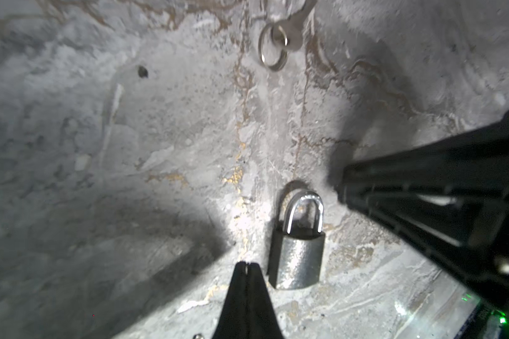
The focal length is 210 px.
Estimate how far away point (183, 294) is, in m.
0.10
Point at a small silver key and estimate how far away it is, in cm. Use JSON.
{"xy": [287, 29], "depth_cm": 11.3}
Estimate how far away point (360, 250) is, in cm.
15.9
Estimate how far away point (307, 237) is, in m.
0.12
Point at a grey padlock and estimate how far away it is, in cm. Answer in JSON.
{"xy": [296, 250], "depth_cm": 11.5}
